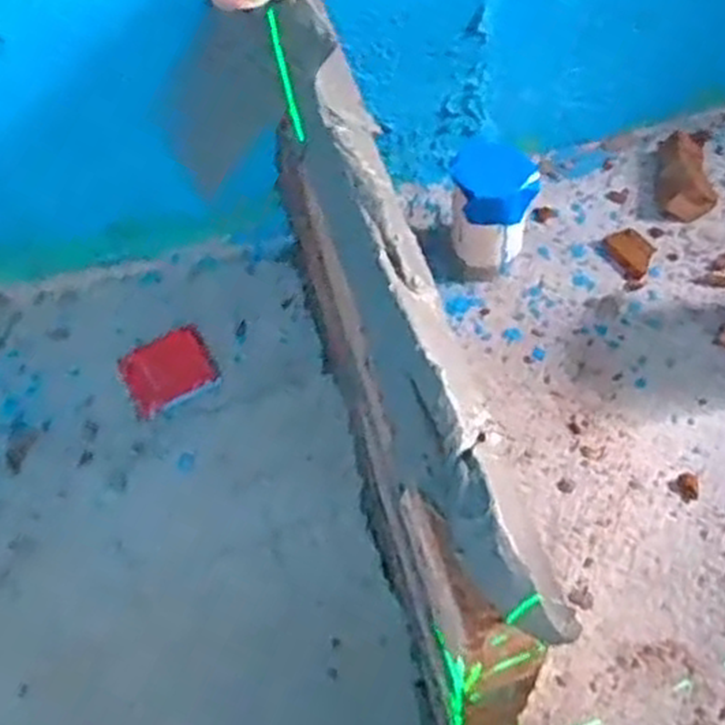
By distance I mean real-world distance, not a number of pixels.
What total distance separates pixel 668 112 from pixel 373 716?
29.49 inches

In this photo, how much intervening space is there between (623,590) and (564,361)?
0.217m

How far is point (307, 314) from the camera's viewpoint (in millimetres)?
879

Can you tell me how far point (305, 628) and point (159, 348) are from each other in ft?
0.957

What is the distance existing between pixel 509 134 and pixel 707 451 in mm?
404

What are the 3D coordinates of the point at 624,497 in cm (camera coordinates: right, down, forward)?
(23.6, 11.4, 76.2)

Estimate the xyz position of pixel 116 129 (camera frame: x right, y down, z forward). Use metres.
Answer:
(-0.215, -0.216, 0.790)

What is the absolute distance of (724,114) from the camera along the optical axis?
1.002m

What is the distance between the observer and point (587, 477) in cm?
77.4

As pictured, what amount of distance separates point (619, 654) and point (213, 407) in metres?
0.407

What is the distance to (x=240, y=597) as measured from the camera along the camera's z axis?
2.427 feet

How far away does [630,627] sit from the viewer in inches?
27.88

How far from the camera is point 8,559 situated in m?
0.767

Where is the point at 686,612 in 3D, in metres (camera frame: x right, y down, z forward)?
(0.267, 0.196, 0.709)

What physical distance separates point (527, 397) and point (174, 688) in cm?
36.8

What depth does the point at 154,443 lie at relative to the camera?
0.817 m

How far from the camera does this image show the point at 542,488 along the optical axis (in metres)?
0.774

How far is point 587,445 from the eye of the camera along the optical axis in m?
0.790
